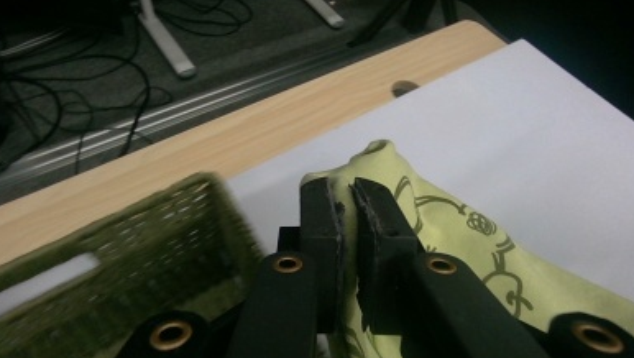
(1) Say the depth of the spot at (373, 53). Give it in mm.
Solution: 1610 mm.
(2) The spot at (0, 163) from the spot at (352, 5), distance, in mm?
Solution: 1580 mm.
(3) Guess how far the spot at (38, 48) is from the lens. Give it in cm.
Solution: 134.9 cm.
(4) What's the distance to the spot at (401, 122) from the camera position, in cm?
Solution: 46.2 cm.
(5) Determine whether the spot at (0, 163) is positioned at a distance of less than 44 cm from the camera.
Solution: No.
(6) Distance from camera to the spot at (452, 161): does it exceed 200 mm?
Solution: Yes.
